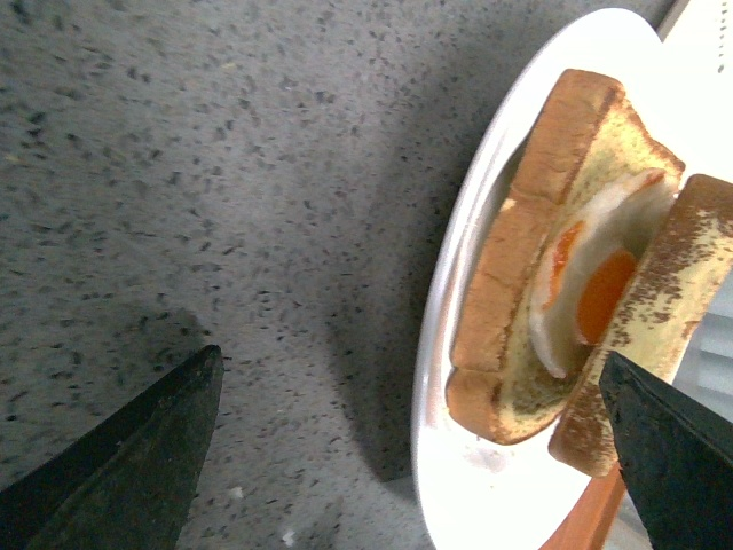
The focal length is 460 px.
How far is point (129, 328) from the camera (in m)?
0.09
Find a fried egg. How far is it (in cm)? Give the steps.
Location: (596, 292)
Endpoints: (538, 357), (636, 175)
Size in the image = √((636 − 538)² + (357 − 175)²) = 207 px
True size ≈ 7.3 cm
Distance = focal length × true size / size in the image = 460 × 7.3 / 207 = 16.2 cm
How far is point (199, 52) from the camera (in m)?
0.09
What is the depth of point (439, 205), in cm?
15.4
